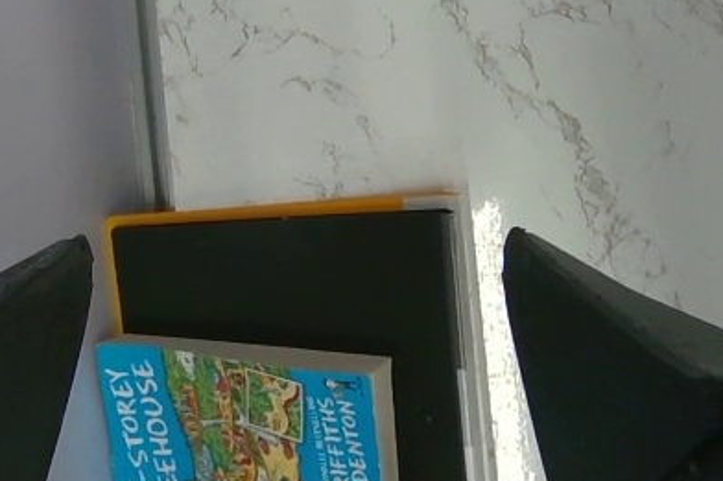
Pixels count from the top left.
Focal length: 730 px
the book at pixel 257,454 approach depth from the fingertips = 5.7 centimeters
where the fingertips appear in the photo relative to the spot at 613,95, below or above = Below
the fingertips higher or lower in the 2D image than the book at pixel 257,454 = Higher
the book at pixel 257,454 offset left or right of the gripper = Left: 2.5 centimeters
